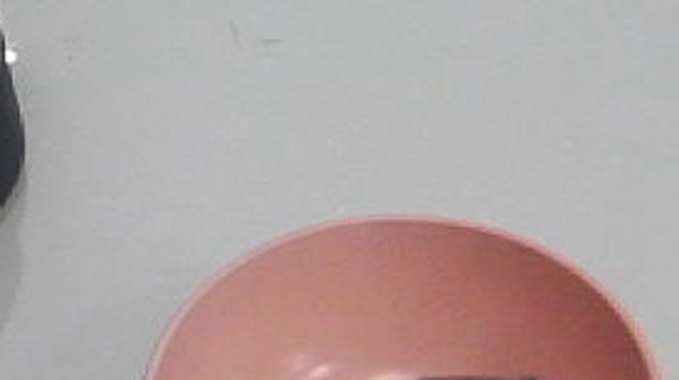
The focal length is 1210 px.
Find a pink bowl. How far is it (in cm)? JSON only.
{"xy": [371, 307], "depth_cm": 37.1}
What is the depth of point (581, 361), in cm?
34.4
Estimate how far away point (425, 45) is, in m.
0.552
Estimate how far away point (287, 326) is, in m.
0.363
